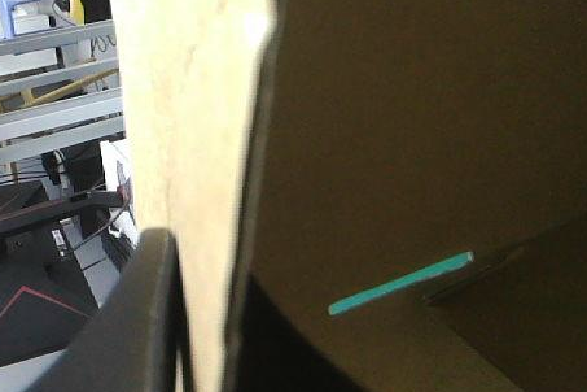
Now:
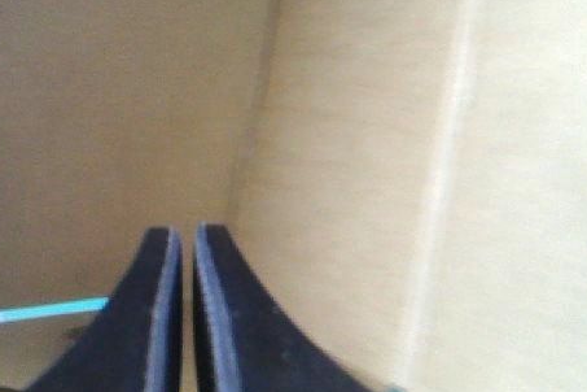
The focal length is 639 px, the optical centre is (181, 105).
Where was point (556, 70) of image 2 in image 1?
out of view
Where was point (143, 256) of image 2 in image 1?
on the gripper
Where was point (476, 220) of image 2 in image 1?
out of view
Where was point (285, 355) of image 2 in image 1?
on the gripper
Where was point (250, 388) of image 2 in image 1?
on the gripper
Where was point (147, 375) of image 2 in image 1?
on the gripper
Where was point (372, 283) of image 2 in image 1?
out of view
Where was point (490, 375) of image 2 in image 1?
out of view
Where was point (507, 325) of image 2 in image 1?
out of view
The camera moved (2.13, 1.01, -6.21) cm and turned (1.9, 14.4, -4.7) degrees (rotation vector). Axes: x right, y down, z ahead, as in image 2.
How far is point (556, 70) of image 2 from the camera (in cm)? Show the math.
Match in image 1: out of view, so can't triangulate
Depth by eye ~ 22.2 cm
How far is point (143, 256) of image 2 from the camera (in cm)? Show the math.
Match in image 1: it moves with the camera, so can't triangulate
Depth by eye ~ 10.3 cm
